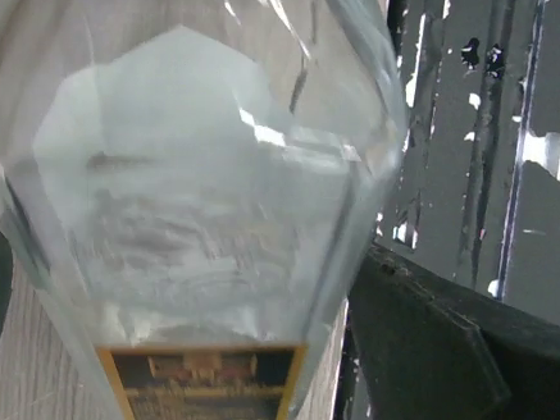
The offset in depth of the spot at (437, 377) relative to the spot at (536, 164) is -167 millimeters.
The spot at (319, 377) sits 267 millimeters from the camera.
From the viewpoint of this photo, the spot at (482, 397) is 86 millimeters away.
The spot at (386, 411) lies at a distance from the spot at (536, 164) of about 180 millimeters.
